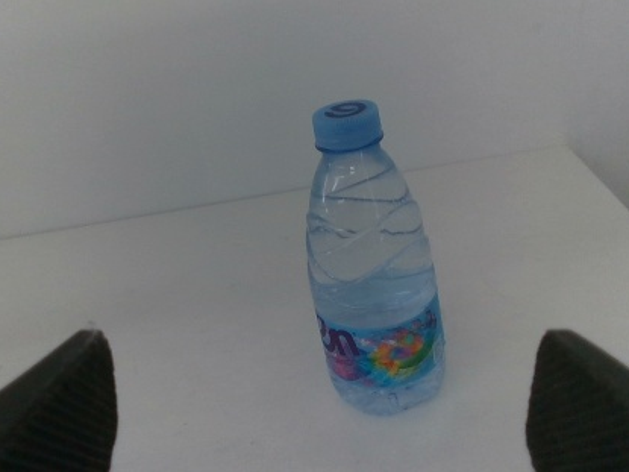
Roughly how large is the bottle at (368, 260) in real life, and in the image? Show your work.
Real size ≈ 16.6 cm
Edges: (337, 103), (398, 409)
Apparent size = √((398 - 337)² + (409 - 103)²) = 312 px
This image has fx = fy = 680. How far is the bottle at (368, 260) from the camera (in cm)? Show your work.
Depth = focal length × real size / apparent size = 680 × 16.6 / 312 = 36.2 cm
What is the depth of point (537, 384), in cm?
11.5
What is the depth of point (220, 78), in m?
0.62
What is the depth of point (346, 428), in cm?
36.7
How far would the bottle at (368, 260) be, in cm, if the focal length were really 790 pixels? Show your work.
Depth = focal length × real size / apparent size = 790 × 16.6 / 312 = 42.0 cm
